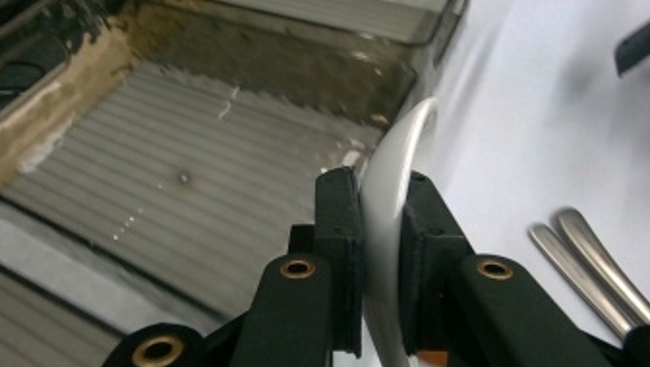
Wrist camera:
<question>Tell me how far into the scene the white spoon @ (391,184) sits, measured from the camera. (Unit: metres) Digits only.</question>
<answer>0.095</answer>
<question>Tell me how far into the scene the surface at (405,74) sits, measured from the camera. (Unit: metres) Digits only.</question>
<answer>0.222</answer>
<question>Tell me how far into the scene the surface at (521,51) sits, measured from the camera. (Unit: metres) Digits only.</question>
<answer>0.328</answer>
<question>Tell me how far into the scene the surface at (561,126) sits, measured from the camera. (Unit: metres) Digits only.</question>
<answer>0.283</answer>
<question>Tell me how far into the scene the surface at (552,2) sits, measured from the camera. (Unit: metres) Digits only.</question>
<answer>0.359</answer>
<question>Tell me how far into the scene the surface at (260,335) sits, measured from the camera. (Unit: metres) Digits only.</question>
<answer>0.057</answer>
